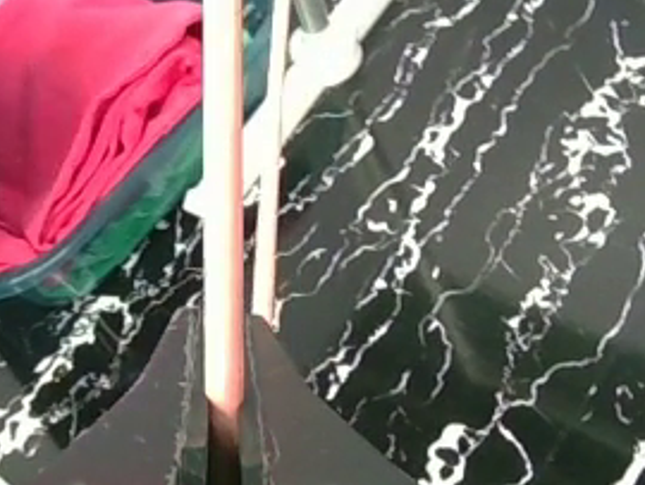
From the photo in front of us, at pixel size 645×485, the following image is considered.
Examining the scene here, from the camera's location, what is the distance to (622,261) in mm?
626

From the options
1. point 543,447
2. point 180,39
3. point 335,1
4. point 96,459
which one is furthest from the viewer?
point 335,1

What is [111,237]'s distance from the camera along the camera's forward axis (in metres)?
0.715

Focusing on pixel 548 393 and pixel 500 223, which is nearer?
pixel 548 393

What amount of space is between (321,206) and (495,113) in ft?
0.493

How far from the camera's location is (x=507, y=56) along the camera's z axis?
753 mm

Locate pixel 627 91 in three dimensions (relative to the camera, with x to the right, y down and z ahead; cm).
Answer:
(22.0, -11.0, 70.0)

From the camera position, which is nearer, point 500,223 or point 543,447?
point 543,447

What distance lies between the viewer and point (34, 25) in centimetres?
78.1

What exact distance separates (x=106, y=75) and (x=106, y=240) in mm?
130

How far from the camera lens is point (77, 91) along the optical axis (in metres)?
0.729

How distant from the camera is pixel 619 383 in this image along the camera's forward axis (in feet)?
1.913

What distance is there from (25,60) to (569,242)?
46.4 cm

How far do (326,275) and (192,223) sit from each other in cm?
13.0

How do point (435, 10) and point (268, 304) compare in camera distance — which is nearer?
point (268, 304)

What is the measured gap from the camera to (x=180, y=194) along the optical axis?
74.9 cm

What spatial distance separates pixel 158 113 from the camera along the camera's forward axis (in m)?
0.692

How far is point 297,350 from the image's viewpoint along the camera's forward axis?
2.160 feet

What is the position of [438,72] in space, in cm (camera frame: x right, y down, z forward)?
(9.2, -13.8, 76.5)

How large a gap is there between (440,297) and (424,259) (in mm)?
34

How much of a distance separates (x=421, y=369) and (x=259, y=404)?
0.529 m

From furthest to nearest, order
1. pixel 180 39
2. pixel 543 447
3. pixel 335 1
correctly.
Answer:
pixel 335 1, pixel 180 39, pixel 543 447

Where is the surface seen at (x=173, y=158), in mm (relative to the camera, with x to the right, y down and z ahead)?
(-115, -64, 711)
